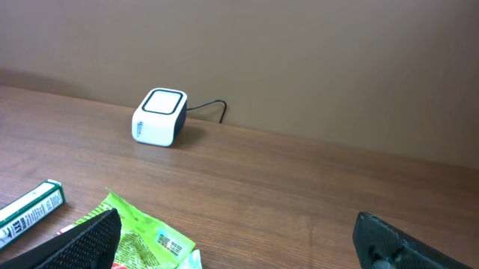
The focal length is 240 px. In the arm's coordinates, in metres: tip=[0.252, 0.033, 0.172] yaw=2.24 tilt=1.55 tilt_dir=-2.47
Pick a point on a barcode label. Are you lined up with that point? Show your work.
Barcode label: pixel (168, 243)
Where the gripper would land, going straight down: below the picture
Offset right in the picture ≈ -0.056 m
Offset up in the picture ≈ 0.116 m
Picture right, in the arm's axes = (cos(yaw), sin(yaw)) = (cos(2.24), sin(2.24)) = (-0.620, 0.784)
Picture up, in the arm's axes = (-sin(yaw), cos(yaw)) = (-0.784, -0.620)
Move = offset right × picture right + offset up × picture up = -0.056 × (-0.620, 0.784) + 0.116 × (-0.784, -0.620) = (-0.056, -0.116) m
New position = tip + move = (0.252, 0.033) + (-0.056, -0.116) = (0.196, -0.083) m
Distance to move = √((-0.056)² + (-0.116)²) = 0.129 m
Lined up (within 0.02 m)? 0.129 ≥ 0.02, so no
